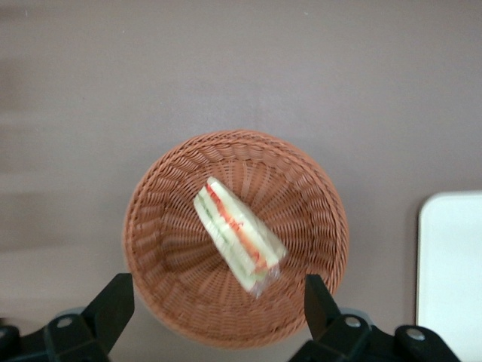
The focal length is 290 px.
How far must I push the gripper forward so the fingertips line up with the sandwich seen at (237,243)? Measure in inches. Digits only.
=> 6.2
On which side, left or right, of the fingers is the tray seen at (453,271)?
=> right
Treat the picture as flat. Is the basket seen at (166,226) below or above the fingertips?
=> above
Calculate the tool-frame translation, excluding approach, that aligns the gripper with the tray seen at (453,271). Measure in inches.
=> right: 12.9, down: 4.8
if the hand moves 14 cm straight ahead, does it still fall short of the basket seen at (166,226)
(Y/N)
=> Y
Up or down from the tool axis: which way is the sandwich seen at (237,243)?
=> down
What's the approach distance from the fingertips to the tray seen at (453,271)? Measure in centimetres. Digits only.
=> 25.1
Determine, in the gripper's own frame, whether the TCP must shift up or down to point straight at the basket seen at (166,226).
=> down
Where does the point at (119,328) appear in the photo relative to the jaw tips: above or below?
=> below
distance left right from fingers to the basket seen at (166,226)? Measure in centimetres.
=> left: 9.7
